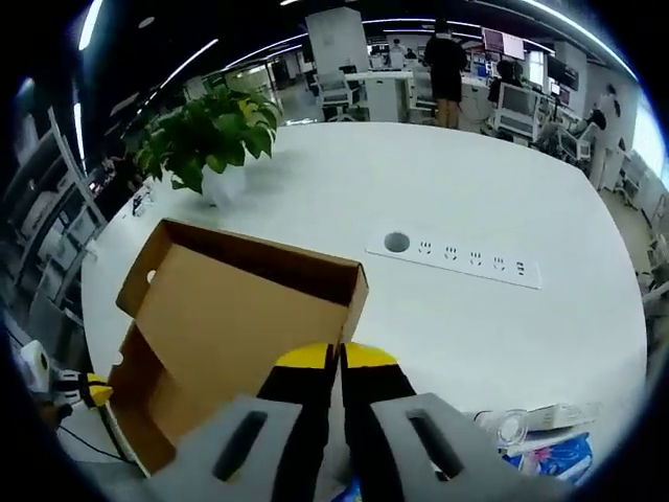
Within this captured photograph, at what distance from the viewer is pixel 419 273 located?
0.291 meters

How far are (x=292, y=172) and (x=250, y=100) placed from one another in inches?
8.82

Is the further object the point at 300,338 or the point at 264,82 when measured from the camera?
the point at 264,82

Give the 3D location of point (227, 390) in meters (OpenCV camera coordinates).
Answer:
(-0.085, 0.112, 0.130)

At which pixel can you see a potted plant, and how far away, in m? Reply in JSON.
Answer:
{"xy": [209, 146], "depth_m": 0.376}

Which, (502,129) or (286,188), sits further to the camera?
(502,129)

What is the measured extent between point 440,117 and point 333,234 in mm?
2448

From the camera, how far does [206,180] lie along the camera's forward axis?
0.449 m

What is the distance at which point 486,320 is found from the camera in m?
0.222

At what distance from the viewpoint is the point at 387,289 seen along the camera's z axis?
11.23 inches

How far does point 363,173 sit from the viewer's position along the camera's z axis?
1.597ft

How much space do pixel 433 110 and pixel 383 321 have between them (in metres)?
2.859

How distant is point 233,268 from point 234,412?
0.164 m

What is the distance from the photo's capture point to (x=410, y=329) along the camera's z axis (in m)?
0.242

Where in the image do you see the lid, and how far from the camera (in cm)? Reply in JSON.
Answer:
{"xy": [235, 314], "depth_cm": 17.0}

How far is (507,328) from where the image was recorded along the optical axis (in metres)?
0.205

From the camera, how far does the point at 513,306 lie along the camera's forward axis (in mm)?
220

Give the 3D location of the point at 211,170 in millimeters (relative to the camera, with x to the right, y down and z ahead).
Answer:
(-287, -177, 431)

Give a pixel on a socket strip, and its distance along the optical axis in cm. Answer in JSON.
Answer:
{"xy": [454, 259], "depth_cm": 29.2}

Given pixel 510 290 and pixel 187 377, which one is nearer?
pixel 187 377
